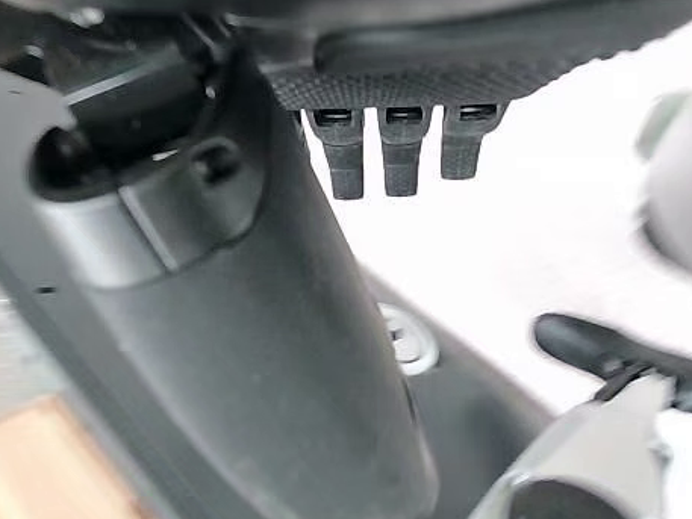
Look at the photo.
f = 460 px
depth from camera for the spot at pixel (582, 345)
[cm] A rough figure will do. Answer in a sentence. The camera is separated from the spot at pixel (582, 345) by 55 centimetres.
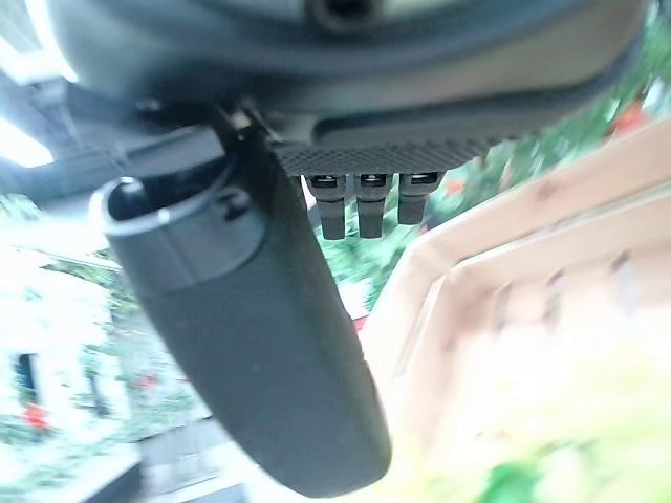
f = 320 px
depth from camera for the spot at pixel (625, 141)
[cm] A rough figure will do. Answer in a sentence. The camera is separated from the spot at pixel (625, 141) by 30 centimetres.
